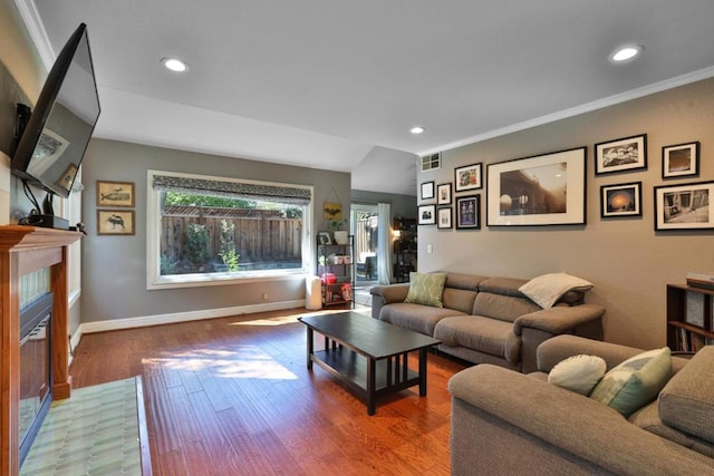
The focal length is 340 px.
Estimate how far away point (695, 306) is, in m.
2.375
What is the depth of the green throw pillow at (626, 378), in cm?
124.2
